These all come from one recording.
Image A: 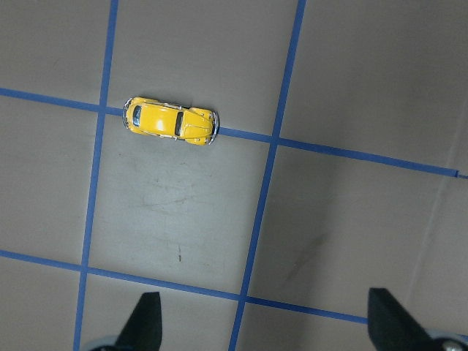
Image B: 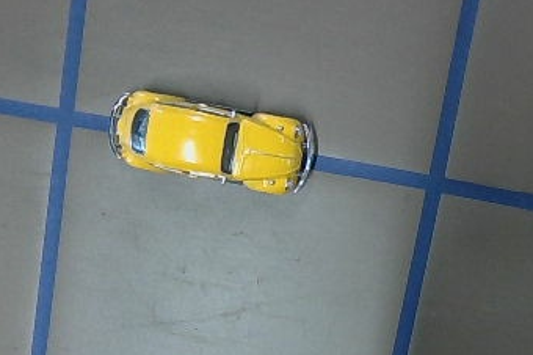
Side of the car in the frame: left.
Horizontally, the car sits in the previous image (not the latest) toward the left.
